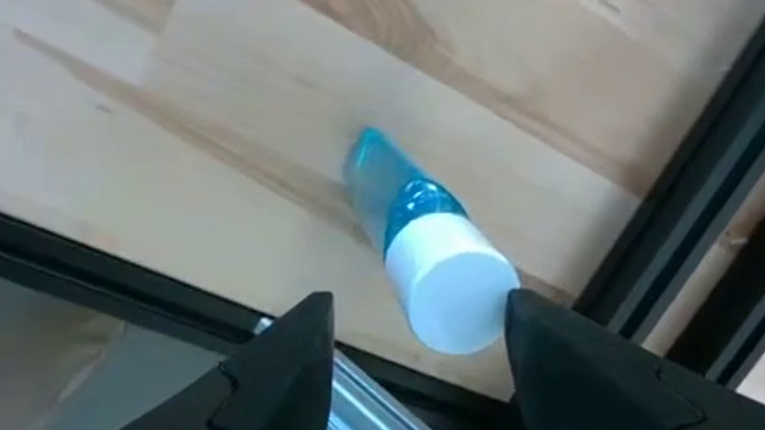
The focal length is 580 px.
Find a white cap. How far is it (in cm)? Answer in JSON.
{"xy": [453, 277], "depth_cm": 10.4}
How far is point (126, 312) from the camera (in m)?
0.20
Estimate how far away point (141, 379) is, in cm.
21.5
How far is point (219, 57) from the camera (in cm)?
17.6
